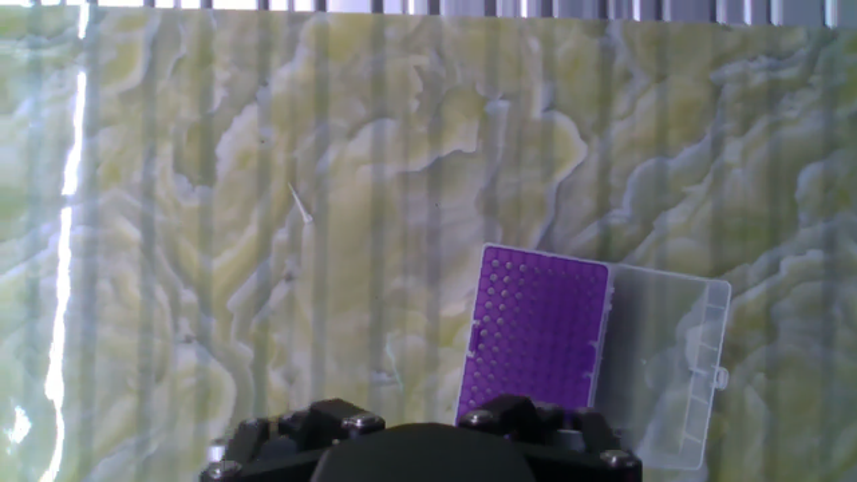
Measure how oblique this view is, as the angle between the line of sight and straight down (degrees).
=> 0
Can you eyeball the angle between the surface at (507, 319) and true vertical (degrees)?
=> 88
